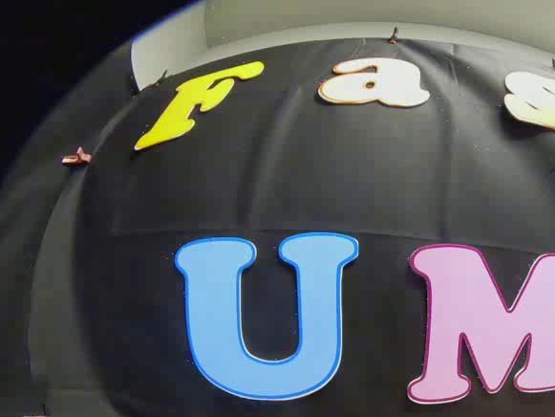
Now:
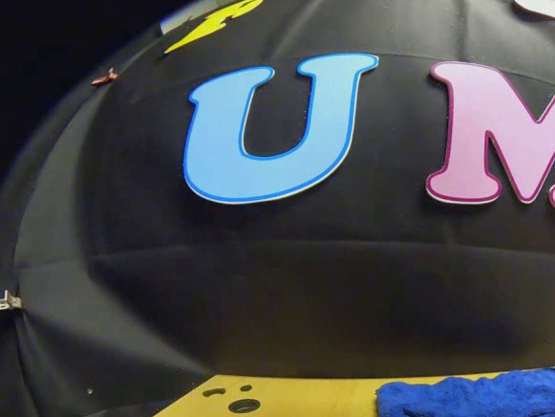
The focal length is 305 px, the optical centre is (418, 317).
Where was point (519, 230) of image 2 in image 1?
[486, 409]
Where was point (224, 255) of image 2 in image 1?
out of view
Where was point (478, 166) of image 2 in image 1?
[452, 370]
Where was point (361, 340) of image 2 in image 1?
out of view
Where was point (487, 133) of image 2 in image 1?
[461, 335]
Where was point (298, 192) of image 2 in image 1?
[301, 396]
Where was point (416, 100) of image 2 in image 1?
[396, 292]
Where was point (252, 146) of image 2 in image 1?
[252, 345]
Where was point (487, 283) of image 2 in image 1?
out of view
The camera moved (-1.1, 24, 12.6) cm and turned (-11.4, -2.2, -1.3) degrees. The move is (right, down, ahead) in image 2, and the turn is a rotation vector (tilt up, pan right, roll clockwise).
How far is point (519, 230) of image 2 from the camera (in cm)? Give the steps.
Same point in image 1: (486, 409)
Lens distortion: too large to triangulate
Depth ≈ 43.7 cm
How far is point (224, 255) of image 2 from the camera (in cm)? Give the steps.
Same point in image 1: out of view, so can't triangulate
Depth ≈ 40.5 cm
